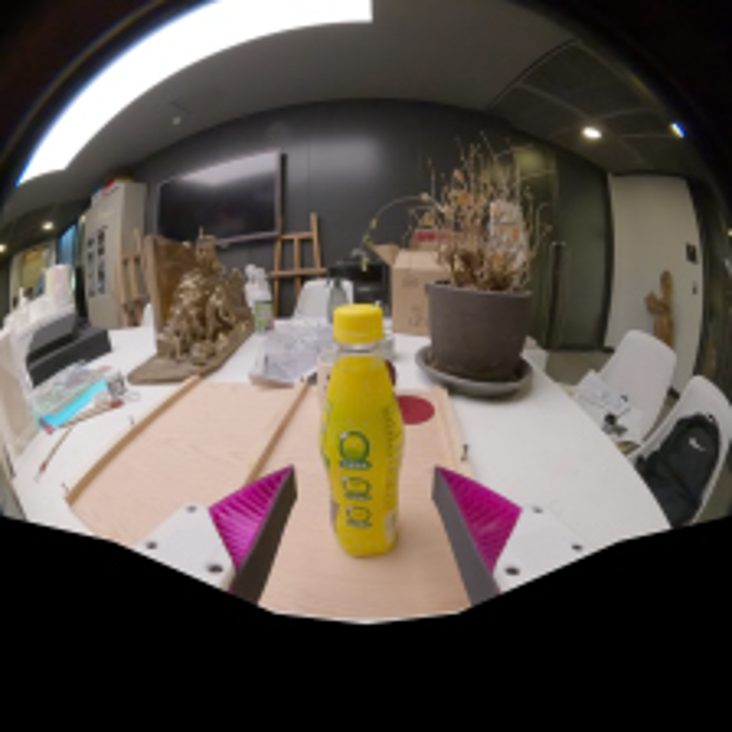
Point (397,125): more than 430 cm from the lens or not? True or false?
False
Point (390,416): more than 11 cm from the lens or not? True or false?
True
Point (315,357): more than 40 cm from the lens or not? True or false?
True
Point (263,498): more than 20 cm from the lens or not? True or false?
False
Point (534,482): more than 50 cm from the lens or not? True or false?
False
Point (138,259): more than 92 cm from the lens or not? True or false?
True
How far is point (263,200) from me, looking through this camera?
About 220.6 cm
